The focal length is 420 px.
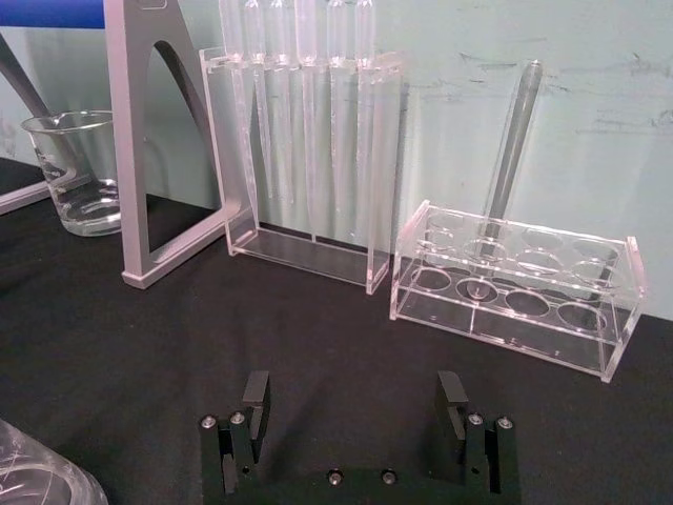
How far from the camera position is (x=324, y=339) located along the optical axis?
0.311 m

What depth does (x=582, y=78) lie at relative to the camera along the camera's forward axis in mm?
279

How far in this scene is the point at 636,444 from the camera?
0.770 feet

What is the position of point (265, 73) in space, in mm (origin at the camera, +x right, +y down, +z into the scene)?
(-59, -155, 355)

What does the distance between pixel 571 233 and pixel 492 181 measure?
7.2 centimetres

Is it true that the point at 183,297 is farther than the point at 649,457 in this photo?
Yes

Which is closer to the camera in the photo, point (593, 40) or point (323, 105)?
point (593, 40)

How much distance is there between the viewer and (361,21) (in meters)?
0.292

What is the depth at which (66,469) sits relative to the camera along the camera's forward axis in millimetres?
187

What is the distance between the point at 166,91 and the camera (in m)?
0.452

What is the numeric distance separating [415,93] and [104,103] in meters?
0.407

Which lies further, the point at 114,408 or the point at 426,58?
the point at 426,58

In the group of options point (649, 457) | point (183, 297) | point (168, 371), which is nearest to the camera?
point (649, 457)

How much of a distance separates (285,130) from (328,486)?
353 millimetres

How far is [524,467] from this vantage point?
22.3 centimetres

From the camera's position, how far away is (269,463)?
22.6 centimetres

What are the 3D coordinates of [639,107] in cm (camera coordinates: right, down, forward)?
(20.3, -9.6, 27.2)

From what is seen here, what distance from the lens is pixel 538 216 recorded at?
1.102 feet

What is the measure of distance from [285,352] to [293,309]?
5.0 centimetres

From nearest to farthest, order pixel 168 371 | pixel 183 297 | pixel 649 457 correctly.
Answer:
1. pixel 649 457
2. pixel 168 371
3. pixel 183 297

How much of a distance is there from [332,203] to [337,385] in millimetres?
204

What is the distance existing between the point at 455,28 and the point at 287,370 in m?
0.273

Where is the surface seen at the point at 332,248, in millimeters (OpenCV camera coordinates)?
(-1, -4, 417)
